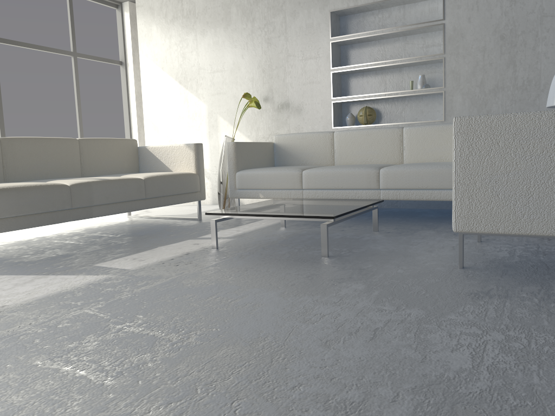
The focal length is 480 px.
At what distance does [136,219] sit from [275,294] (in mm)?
2526

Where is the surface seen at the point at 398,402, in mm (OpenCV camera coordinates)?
(230, 371, 914)

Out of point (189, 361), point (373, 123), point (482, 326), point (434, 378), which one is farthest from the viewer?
point (373, 123)

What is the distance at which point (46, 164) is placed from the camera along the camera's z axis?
3.20m

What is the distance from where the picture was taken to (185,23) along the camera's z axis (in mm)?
4810

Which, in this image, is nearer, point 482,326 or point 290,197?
point 482,326

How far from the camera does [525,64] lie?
341 centimetres

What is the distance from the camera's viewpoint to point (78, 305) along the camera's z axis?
5.32 ft

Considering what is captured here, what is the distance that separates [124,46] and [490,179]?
5.62 metres

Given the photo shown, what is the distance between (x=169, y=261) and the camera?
2248mm

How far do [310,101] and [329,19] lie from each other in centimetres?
69

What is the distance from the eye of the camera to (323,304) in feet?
5.00

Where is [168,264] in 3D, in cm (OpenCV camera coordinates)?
(-50, 26, 220)

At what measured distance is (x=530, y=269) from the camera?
73.0 inches

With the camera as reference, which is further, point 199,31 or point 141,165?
point 199,31

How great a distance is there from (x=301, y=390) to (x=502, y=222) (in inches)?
44.9

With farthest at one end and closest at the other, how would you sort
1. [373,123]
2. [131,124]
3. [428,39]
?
[131,124], [373,123], [428,39]

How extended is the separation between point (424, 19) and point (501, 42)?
2.28 ft

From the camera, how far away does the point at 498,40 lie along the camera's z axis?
3.48m

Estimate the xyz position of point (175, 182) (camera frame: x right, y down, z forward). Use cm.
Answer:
(-73, -18, 341)

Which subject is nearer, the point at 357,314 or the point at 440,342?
the point at 440,342

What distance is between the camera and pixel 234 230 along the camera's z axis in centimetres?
313

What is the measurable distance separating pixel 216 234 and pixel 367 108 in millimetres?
2161
